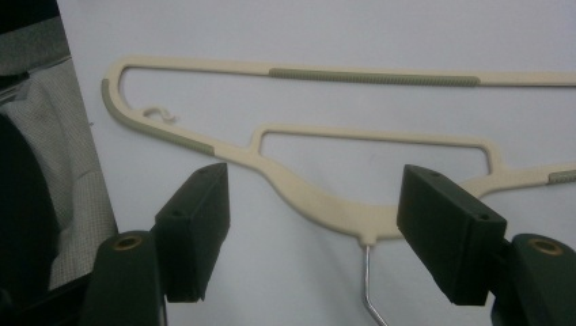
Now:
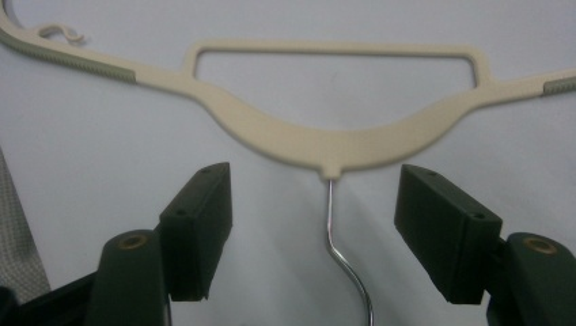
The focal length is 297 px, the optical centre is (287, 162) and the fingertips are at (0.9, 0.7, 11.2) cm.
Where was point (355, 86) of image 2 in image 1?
[389, 167]
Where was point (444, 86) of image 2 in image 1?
[463, 171]
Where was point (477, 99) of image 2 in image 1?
[492, 184]
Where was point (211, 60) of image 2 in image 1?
[272, 140]
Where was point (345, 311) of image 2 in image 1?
out of view
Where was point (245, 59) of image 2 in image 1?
[299, 140]
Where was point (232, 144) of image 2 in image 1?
[289, 211]
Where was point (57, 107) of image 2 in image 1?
[153, 172]
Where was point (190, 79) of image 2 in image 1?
[256, 155]
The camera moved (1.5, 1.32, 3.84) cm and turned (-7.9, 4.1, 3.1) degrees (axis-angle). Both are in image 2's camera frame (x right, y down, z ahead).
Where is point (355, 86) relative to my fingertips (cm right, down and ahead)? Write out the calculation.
Match in image 1: (389, 167)
Lens distortion: small
Without the rotation = (389, 167) rotated by (7.9, -4.1, -3.1) degrees = (366, 121)
Disparity in y = 121 - 86 = 35 px
Pixels from centre = 121 - 162 = -41 px
Depth = (focal length * move down - pixels from centre * move ahead) / disparity = (297 * 1.32 - (-41) * 3.84) / 35 = (392.04 - (-157.44)) / 35 = 549.48 / 35 = 15.7 cm
Right of the camera = (x - centre x) * depth / focal length = (355 - 287) * 15.7 / 297 = 3.6 cm
Down from the camera = (y - centre y) * depth / focal length = (86 - 162) * 15.7 / 297 = -4.0 cm
Offset = (right, down, depth) - fingertips = (3.6, -4.0, 15.7) - (0.9, 0.7, 11.2) = (2.7, -4.7, 4.5) cm
Between the fingers? no
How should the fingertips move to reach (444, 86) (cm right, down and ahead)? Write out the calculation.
Match in image 1: (463, 171)
Lens distortion: small
Without the rotation = (463, 171) rotated by (7.9, -4.1, -3.1) degrees = (436, 122)
Disparity in y = 122 - 86 = 36 px
Pixels from centre = 122 - 162 = -40 px
Depth = (focal length * move down - pixels from centre * move ahead) / disparity = (297 * 1.32 - (-40) * 3.84) / 36 = (392.04 - (-153.6)) / 36 = 545.64 / 36 = 15.2 cm
Right of the camera ≈ 8.2 cm
Down from the camera ≈ -4.0 cm
Offset = (right, down, depth) - fingertips = (8.2, -4.0, 15.2) - (0.9, 0.7, 11.2) = (7.3, -4.7, 4.0) cm
Between the fingers? no
